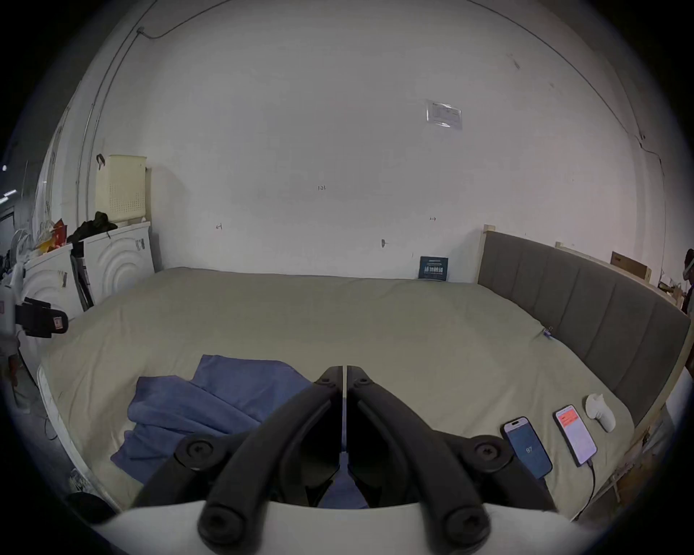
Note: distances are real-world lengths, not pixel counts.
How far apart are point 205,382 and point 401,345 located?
1.589 feet

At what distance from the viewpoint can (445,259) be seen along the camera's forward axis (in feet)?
3.614

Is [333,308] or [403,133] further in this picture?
[403,133]

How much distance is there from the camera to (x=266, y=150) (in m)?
0.924

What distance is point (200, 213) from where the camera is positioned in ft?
3.396

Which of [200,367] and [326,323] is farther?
[326,323]

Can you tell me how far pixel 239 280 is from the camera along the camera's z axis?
3.147 feet

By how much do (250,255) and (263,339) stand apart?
749 millimetres

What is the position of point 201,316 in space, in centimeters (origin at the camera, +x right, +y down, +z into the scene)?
(-50.2, 13.3, 58.5)

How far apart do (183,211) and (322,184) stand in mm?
956

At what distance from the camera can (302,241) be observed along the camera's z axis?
1085mm

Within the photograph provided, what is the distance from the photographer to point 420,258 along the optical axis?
3.629 feet

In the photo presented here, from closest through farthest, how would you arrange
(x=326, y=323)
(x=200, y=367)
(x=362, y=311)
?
1. (x=200, y=367)
2. (x=326, y=323)
3. (x=362, y=311)

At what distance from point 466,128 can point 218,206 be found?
1538 mm

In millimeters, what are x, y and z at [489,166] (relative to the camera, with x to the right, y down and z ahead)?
(849, -666, 911)

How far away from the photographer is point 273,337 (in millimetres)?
528

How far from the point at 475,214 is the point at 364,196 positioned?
66.4 centimetres

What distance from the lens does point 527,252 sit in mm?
630

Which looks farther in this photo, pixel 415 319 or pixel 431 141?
pixel 431 141

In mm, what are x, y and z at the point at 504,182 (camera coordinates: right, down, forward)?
(972, -592, 933)

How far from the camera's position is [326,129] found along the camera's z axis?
890 mm

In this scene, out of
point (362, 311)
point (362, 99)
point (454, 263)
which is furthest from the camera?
point (454, 263)

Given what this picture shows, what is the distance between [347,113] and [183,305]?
1.193m
